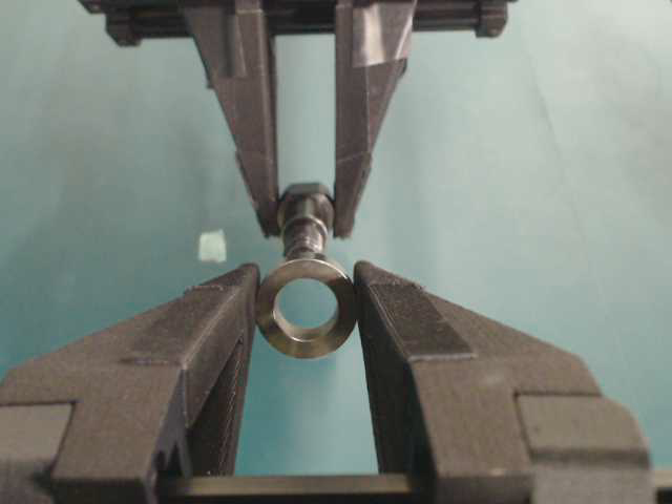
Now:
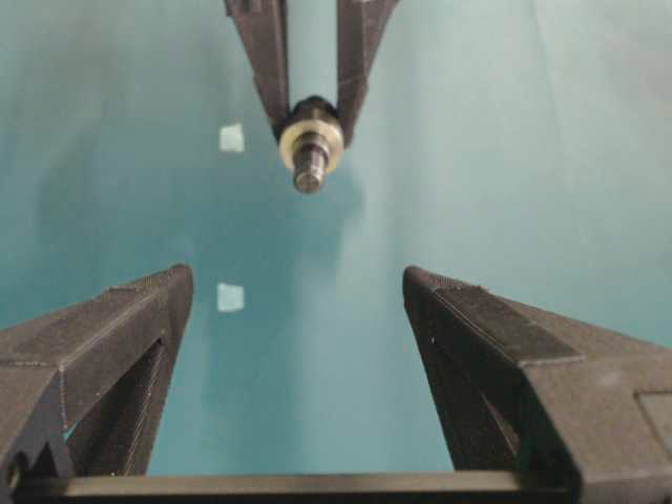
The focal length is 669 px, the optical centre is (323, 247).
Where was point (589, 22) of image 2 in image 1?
[598, 113]
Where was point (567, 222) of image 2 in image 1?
[595, 328]
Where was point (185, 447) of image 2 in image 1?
out of view
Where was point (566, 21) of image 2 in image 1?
[574, 112]
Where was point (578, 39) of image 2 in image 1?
[588, 130]
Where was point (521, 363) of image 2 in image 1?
on the gripper
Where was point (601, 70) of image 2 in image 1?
[616, 162]
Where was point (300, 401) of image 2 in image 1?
out of view
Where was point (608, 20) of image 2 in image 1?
[618, 111]
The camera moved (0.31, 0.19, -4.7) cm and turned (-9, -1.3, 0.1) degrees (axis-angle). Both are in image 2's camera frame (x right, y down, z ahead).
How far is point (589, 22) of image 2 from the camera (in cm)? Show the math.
In image 1: (598, 113)
Lens distortion: small
Without the rotation = (598, 113) rotated by (9, 1.3, -0.1) degrees = (629, -3)
Shift in x = 629 − 589 = 40 px
Pixels from centre = 629 − 323 = 306 px
Depth = (focal length × move right − pixels from centre × move ahead) / shift = (669 × 0.31 − 306 × (-4.7)) / 40 = (207.39 − (-1438.2)) / 40 = 1645.59 / 40 = 41.1 cm
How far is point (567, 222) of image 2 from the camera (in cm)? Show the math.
In image 1: (595, 328)
Lens distortion: small
Without the rotation = (595, 328) rotated by (9, 1.3, -0.1) degrees = (611, 222)
Shift in x = 611 − 567 = 44 px
Pixels from centre = 611 − 323 = 288 px
Depth = (focal length × move right − pixels from centre × move ahead) / shift = (669 × 0.31 − 288 × (-4.7)) / 44 = (207.39 − (-1353.6)) / 44 = 1560.99 / 44 = 35.5 cm
